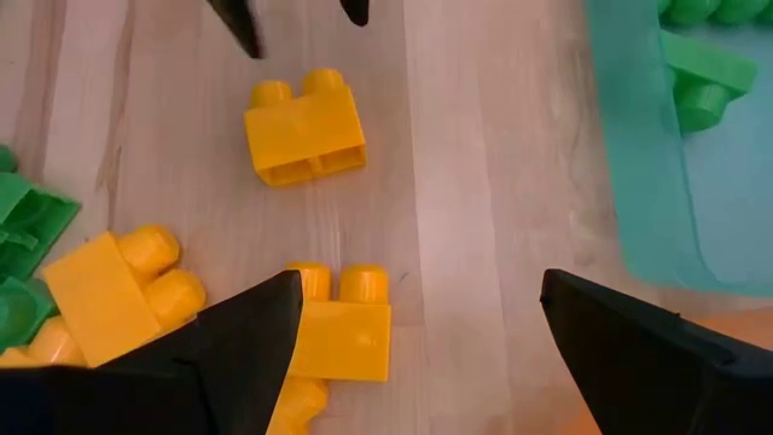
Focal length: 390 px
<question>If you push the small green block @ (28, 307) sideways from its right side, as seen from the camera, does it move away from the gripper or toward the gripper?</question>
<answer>Away from the gripper.</answer>
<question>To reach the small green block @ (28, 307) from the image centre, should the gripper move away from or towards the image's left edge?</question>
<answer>Towards.</answer>
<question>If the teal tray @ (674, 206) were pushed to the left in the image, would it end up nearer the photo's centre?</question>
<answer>Yes.</answer>
